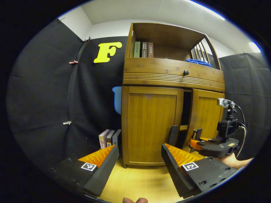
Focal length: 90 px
Tell me which of the dark upright handle near (173, 135) and the blue cloth near (198, 62) is more distant from the lens. Answer in a sentence.
=> My answer is the blue cloth.
Tell me which of point (73, 96) and the knob near (186, 72) is more distant from the lens. Answer in a sentence.
=> My answer is point (73, 96).
Tell me which of point (94, 79) and the wooden shoe cabinet near (171, 78) is more distant from the lens. Answer in a sentence.
=> My answer is point (94, 79).
Tell me which of point (148, 61) and point (89, 93) is more distant from the lens. Answer in a sentence.
=> My answer is point (89, 93).
Tell me which of point (76, 104) and point (207, 60) is more distant from the lens. Answer in a sentence.
=> My answer is point (76, 104).
